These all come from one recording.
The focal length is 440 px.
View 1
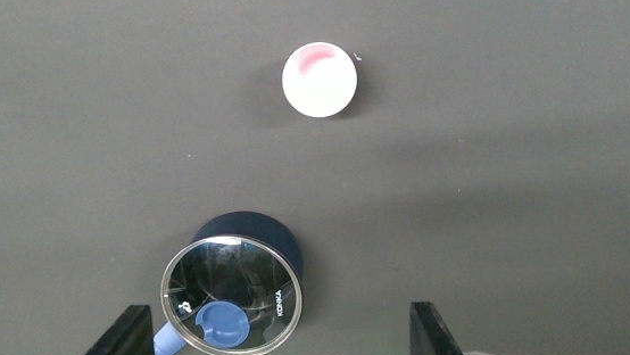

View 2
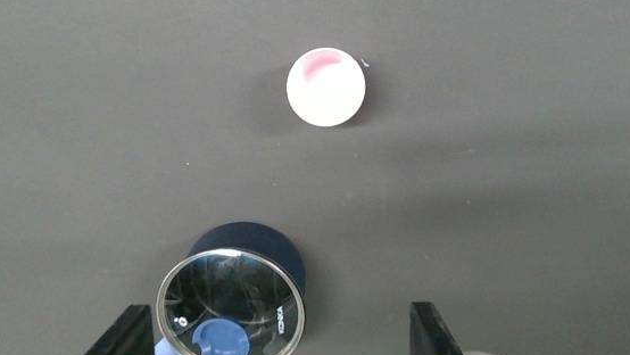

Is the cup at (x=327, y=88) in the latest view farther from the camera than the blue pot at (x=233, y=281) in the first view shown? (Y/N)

N

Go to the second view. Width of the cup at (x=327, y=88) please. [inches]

3.0

